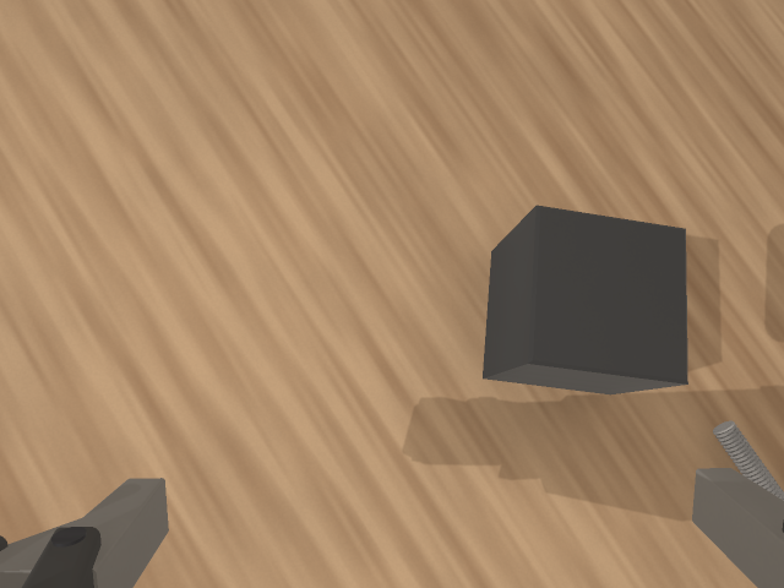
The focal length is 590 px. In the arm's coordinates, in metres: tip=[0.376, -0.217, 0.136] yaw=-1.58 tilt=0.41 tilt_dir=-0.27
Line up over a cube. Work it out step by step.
Cube: at (588, 304)
Where the gripper would land: (384, 473)
Offset right in the picture ≈ 0.052 m
Offset up in the picture ≈ 0.046 m
Picture right, in the arm's axes = (cos(yaw), sin(yaw)) = (cos(-1.58), sin(-1.58)) = (-0.009, -1.000)
Picture up, in the arm's axes = (-sin(yaw), cos(yaw)) = (1.000, -0.009)
Move = offset right × picture right + offset up × picture up = 0.052 × (-0.009, -1.000) + 0.046 × (1.000, -0.009) = (0.046, -0.052) m
New position = tip + move = (0.376, -0.217) + (0.046, -0.052) = (0.422, -0.269) m
Distance to move = √(0.046² + (-0.052)²) = 0.069 m
Lined up before the move (within 0.02 m)? 0.069 ≥ 0.02, so no
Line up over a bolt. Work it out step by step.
Bolt: at (746, 457)
Where the gripper would land: (384, 473)
Offset right in the picture ≈ 0.120 m
Offset up in the picture ≈ 0.003 m
Picture right, in the arm's axes = (cos(yaw), sin(yaw)) = (cos(-1.58), sin(-1.58)) = (-0.009, -1.000)
Picture up, in the arm's axes = (-sin(yaw), cos(yaw)) = (1.000, -0.009)
Move = offset right × picture right + offset up × picture up = 0.120 × (-0.009, -1.000) + 0.003 × (1.000, -0.009) = (0.002, -0.120) m
New position = tip + move = (0.376, -0.217) + (0.002, -0.120) = (0.378, -0.337) m
Distance to move = √(0.002² + (-0.120)²) = 0.120 m
Lined up before the move (within 0.02 m)? 0.120 ≥ 0.02, so no
